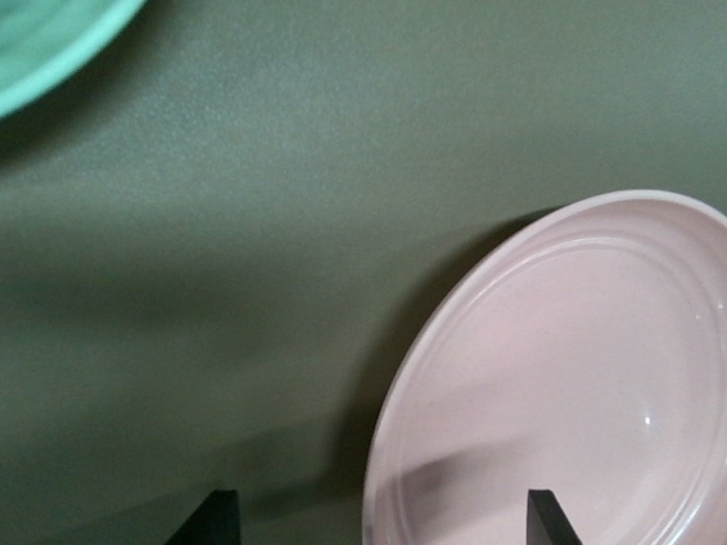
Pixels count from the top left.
To blur out the part of the pink plate seen at (x=604, y=365) for privacy, which half of the image should I blur, left or right?
right
Would the centre of the photo get closer to the pale plate seen at (x=49, y=37) if the pale plate seen at (x=49, y=37) were nudged slightly leftward?
no
